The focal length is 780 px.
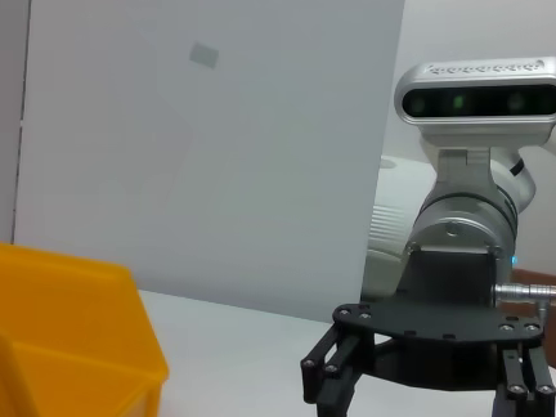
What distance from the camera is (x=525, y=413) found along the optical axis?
357mm

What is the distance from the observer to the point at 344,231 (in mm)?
874

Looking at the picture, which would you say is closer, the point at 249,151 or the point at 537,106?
the point at 537,106

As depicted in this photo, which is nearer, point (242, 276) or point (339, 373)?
point (339, 373)

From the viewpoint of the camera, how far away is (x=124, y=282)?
480mm

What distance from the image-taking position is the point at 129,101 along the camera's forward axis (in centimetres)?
86.5

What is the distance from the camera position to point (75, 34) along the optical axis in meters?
0.857

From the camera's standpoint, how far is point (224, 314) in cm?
82.3

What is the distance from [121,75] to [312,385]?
0.561 metres

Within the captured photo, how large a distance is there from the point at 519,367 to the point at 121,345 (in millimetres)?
236

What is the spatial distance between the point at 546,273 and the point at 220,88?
2343 mm

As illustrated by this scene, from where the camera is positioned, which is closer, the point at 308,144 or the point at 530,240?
the point at 308,144

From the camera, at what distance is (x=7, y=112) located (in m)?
0.839

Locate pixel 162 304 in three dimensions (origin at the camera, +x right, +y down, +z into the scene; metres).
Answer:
(-0.123, 0.102, 0.830)

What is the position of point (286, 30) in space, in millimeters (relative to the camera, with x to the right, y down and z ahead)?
(9, -192, 841)

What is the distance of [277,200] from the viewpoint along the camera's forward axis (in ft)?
2.862

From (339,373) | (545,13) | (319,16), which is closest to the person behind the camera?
(339,373)

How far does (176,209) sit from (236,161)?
87 mm

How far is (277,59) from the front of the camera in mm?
847

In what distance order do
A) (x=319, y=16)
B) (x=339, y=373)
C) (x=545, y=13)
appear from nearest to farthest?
(x=339, y=373) → (x=319, y=16) → (x=545, y=13)

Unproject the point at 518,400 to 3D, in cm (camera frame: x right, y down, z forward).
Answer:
(10.3, 8.3, 35.0)

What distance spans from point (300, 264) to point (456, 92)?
474mm

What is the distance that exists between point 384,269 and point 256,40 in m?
1.983
